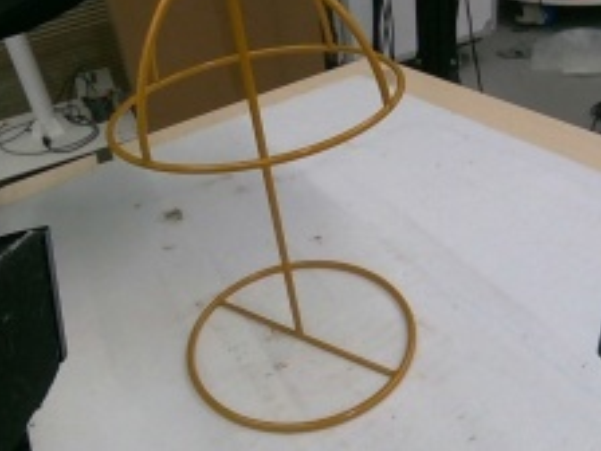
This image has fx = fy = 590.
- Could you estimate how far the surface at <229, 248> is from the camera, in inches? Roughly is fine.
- Somewhere near 20 inches.
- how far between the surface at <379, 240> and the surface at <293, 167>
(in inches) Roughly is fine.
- That's roughly 7 inches.
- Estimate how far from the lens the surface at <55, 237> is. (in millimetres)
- Estimated at 573 millimetres.
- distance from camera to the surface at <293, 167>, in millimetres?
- That's 619 millimetres.
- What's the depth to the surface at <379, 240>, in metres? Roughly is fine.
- It's 0.49 metres away.
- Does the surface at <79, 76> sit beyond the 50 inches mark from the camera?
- yep
